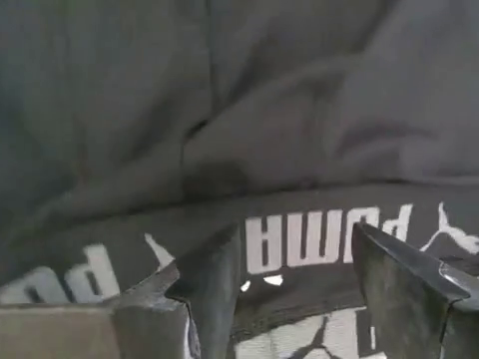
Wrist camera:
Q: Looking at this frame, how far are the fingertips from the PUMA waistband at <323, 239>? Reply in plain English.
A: The PUMA waistband at <323, 239> sits 3.8 cm from the gripper's fingertips.
